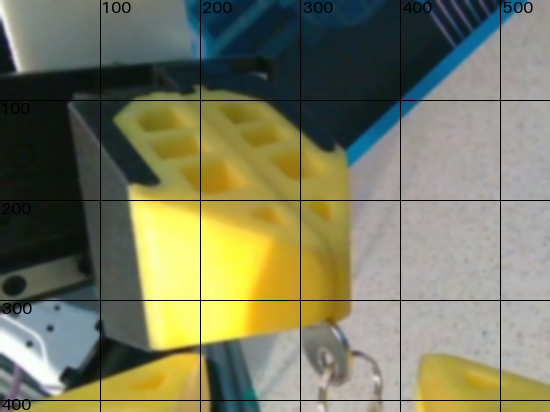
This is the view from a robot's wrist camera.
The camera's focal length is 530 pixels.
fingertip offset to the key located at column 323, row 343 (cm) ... 0.2 to the right, then 0.0 up, then 0.9 forward
